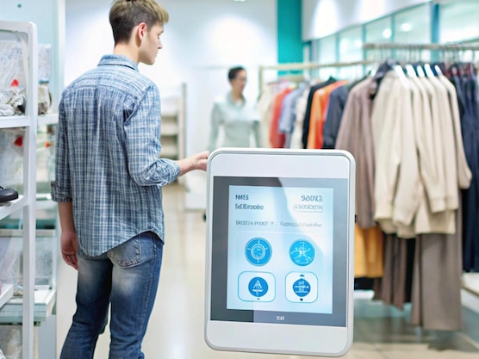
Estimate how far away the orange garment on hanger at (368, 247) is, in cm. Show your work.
Endpoints: (368, 228), (368, 278)
Physical span ~ 30.5 cm
Apparent span = 278 - 228 = 50 px
Focal length ~ 730 px
Distance = focal length * physical span / apparent span = 730 * 30.5 / 50 = 445.3 cm
